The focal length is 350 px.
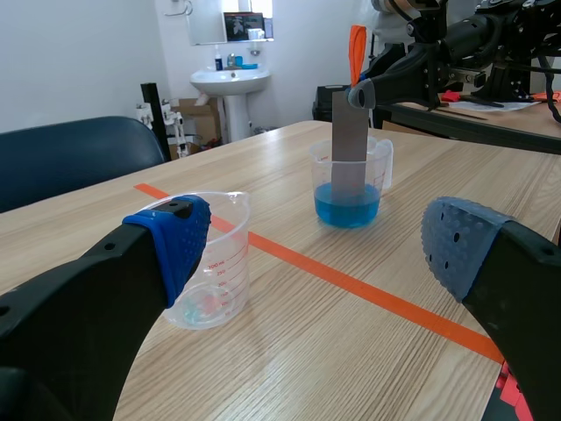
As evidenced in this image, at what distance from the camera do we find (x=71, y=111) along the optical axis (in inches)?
79.37

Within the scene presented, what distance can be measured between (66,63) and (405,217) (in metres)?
2.214

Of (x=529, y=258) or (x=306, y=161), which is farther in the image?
(x=306, y=161)

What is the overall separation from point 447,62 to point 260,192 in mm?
289

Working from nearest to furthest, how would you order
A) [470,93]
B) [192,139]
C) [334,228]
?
[334,228], [470,93], [192,139]

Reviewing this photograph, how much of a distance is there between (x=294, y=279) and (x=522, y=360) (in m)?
0.250

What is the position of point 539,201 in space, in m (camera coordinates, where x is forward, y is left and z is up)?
(0.458, -0.344, 0.021)

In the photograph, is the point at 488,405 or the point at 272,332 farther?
the point at 272,332

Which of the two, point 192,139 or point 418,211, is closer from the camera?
point 418,211

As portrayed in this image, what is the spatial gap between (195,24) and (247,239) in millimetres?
2665

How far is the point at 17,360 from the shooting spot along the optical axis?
5.6 cm

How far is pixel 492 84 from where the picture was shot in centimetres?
104.3

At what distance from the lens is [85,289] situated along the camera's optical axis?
72 mm

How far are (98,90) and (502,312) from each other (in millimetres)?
2466

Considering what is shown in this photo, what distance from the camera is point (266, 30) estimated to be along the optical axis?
2.690 m

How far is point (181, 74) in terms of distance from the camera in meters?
2.514

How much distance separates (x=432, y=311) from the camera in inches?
11.06

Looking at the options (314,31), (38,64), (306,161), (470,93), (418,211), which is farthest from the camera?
(314,31)

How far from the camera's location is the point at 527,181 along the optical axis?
1.698 ft

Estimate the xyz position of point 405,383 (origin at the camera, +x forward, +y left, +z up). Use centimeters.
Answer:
(22.3, -7.9, -10.9)

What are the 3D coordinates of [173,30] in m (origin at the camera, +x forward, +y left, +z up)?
(2.376, 0.762, 1.298)

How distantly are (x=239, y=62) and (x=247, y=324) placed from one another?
2.762m

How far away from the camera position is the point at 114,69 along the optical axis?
2128 mm
